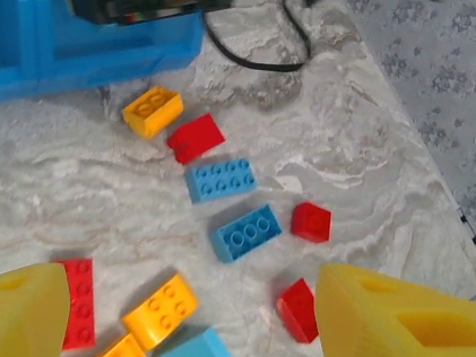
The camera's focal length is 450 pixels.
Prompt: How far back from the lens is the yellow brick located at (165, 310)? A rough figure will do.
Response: Measured from the camera, the yellow brick located at (165, 310) is 35 centimetres away.

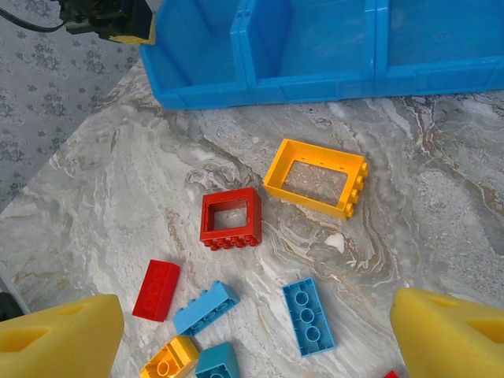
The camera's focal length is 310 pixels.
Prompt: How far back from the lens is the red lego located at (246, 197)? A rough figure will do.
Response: Measured from the camera, the red lego located at (246, 197) is 35 centimetres away.

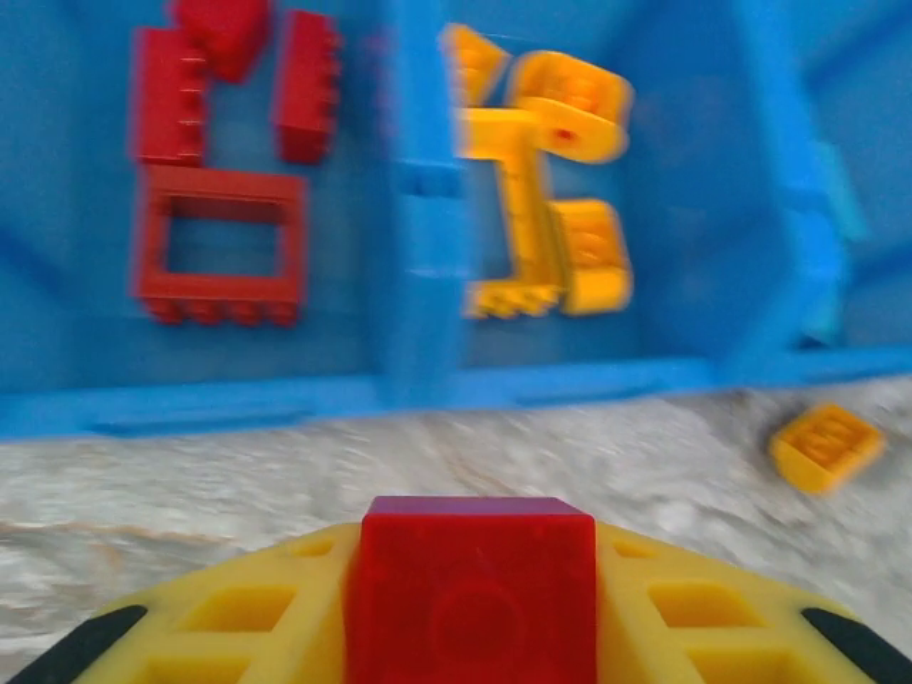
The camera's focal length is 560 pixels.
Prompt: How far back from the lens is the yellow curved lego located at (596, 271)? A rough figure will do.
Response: Measured from the camera, the yellow curved lego located at (596, 271) is 29 centimetres away.

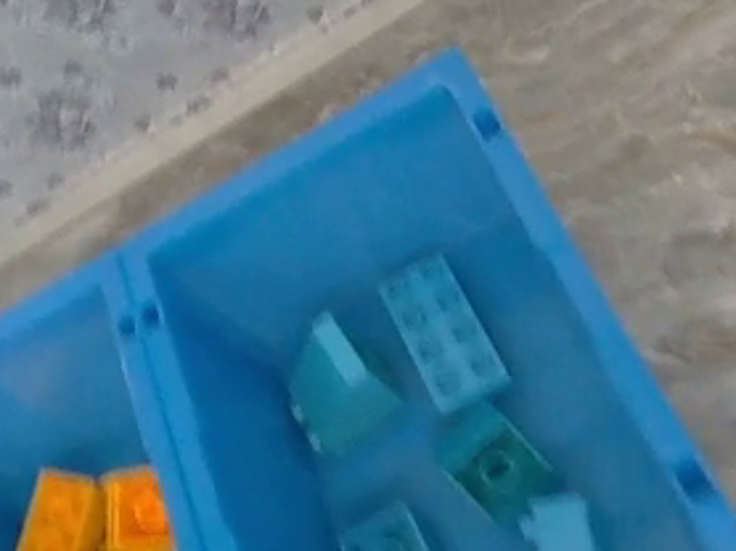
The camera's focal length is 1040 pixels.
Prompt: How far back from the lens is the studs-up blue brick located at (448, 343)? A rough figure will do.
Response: Measured from the camera, the studs-up blue brick located at (448, 343) is 43 centimetres away.

